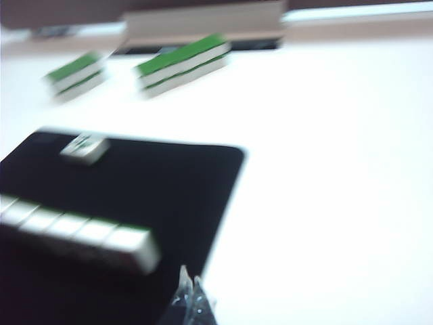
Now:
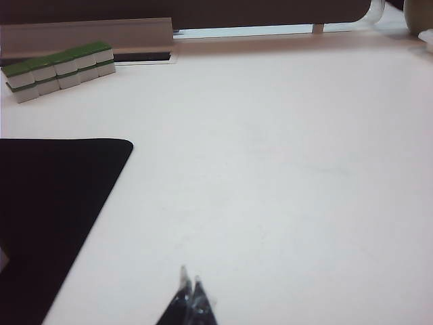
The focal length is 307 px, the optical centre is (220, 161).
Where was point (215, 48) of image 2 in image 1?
[328, 33]
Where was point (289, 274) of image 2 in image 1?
[404, 306]
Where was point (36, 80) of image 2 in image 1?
[163, 77]
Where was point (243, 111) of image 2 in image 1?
[360, 116]
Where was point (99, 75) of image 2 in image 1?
[214, 68]
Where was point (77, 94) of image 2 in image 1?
[197, 89]
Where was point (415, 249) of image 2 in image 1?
out of view
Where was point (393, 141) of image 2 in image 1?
out of view
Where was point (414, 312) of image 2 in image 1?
out of view
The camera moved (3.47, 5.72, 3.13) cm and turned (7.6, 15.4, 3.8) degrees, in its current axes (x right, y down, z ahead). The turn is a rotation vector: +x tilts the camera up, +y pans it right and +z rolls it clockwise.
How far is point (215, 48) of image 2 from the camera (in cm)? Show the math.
Same point in image 1: (328, 33)
Lens distortion: small
Corrected for the turn = (328, 33) rotated by (-7.6, -15.4, -3.8) degrees = (232, 80)
Parallax in y = 80 - 48 = 32 px
Pixels from centre = 80 - 161 = -81 px
Depth = (focal length * move down - pixels from centre * move ahead) / parallax = (307 * 5.72 - (-81) * 3.13) / 32 = (1756.04 - (-253.53)) / 32 = 2009.57 / 32 = 62.8 cm
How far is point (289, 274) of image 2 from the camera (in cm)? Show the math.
Same point in image 1: (404, 306)
Lens distortion: small
Corrected for the turn = (404, 306) rotated by (-7.6, -15.4, -3.8) degrees = (323, 329)
Parallax in y = 329 - 274 = 55 px
Pixels from centre = 329 - 161 = 168 px
Depth = (focal length * move down - pixels from centre * move ahead) / parallax = (307 * 5.72 - 168 * 3.13) / 55 = (1756.04 - 525.84) / 55 = 1230.2 / 55 = 22.4 cm
